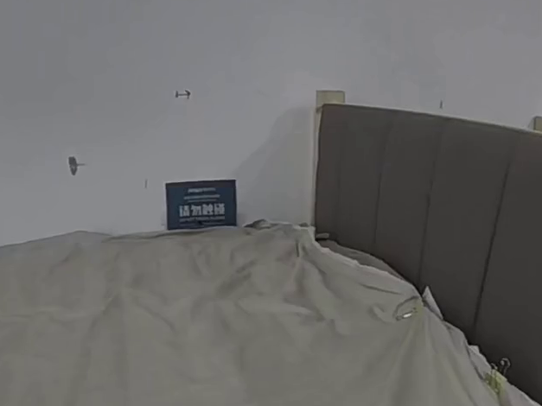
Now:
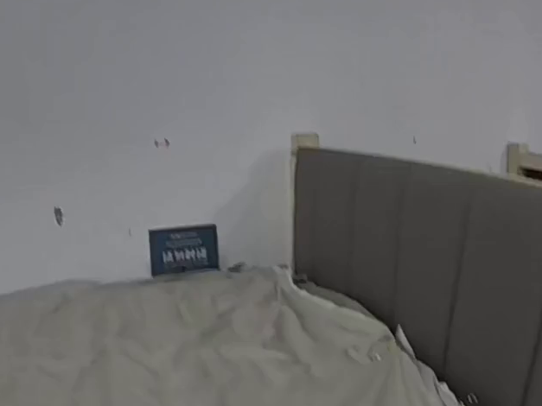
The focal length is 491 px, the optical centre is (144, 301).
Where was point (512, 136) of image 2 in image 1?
[538, 110]
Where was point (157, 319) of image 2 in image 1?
[173, 270]
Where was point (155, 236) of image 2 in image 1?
[171, 189]
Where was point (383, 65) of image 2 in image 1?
[411, 27]
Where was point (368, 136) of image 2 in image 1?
[393, 98]
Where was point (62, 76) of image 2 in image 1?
[81, 22]
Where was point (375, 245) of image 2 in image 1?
[403, 203]
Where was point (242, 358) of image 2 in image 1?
[262, 312]
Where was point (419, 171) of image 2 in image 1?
[453, 126]
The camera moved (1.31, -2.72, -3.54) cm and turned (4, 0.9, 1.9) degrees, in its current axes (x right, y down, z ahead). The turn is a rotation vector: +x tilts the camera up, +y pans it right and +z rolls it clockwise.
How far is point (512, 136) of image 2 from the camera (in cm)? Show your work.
In image 1: (538, 110)
Lens distortion: too large to triangulate
Estimated depth ≈ 124.9 cm
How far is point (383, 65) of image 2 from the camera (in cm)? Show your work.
In image 1: (411, 27)
Lens distortion: too large to triangulate
Estimated depth ≈ 114.6 cm
